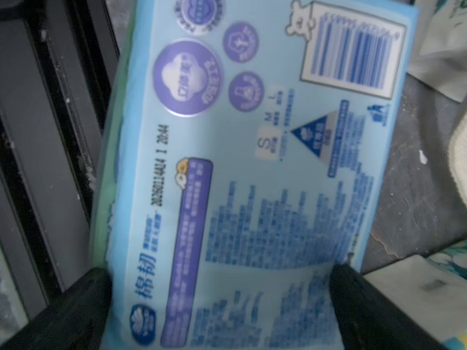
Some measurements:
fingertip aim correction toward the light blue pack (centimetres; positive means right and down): 1.0, -6.3
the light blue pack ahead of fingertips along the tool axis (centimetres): 0.8
